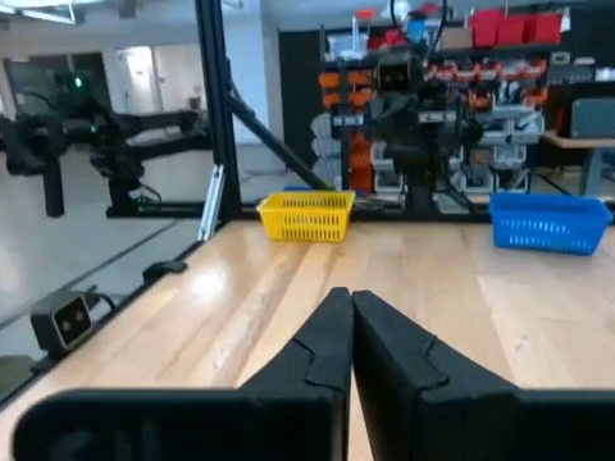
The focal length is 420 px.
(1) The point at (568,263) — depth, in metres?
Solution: 0.563 metres.
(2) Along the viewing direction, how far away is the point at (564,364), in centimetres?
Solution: 36.9 centimetres.
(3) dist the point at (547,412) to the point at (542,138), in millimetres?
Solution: 2397 millimetres.
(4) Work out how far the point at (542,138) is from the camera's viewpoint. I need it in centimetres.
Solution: 208.2 centimetres.
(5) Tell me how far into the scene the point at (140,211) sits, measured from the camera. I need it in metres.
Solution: 0.857 metres.
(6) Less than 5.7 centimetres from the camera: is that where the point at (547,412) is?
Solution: Yep.
